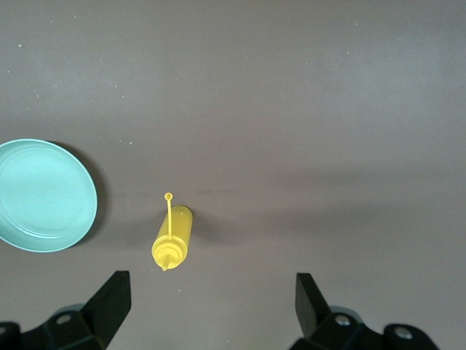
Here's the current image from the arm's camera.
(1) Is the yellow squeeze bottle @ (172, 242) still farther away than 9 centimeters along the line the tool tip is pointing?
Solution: Yes
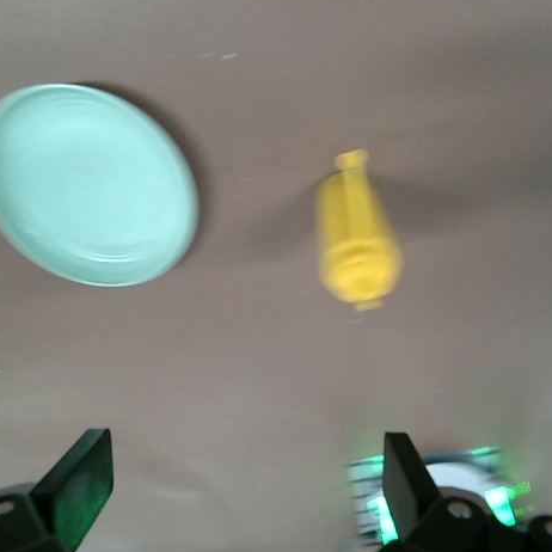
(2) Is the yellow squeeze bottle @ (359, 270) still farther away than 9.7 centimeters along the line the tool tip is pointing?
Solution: Yes
